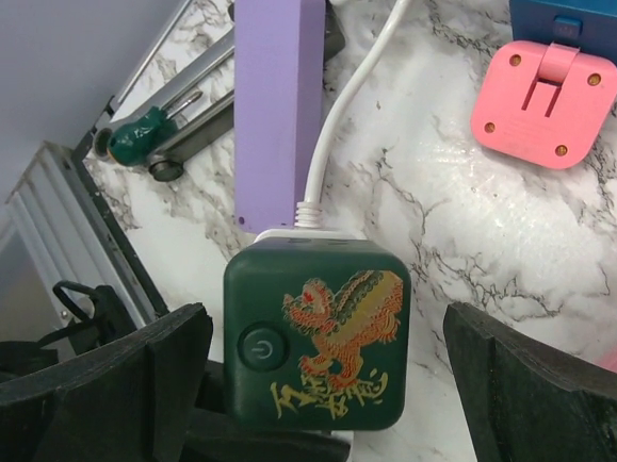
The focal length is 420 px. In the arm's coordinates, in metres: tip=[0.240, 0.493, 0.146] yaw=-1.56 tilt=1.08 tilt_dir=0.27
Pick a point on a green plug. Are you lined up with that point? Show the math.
Green plug: pixel (318, 308)
Where the gripper would land if lowered vertically: (326, 312)
Offset right in the picture ≈ 0.011 m
Offset up in the picture ≈ 0.001 m
Picture right, in the arm's axes = (cos(yaw), sin(yaw)) = (cos(-1.56), sin(-1.56)) = (0.011, -1.000)
Picture up, in the arm's axes = (-sin(yaw), cos(yaw)) = (1.000, 0.011)
Move = offset right * picture right + offset up * picture up = 0.011 * (0.011, -1.000) + 0.001 * (1.000, 0.011) = (0.001, -0.011) m
Goal = tip + move = (0.240, 0.493) + (0.001, -0.011) = (0.241, 0.482) m
Length of the move = sqrt(0.001^2 + (-0.011)^2) = 0.011 m
Lined up (within 0.02 m)? 0.011 < 0.02, so yes
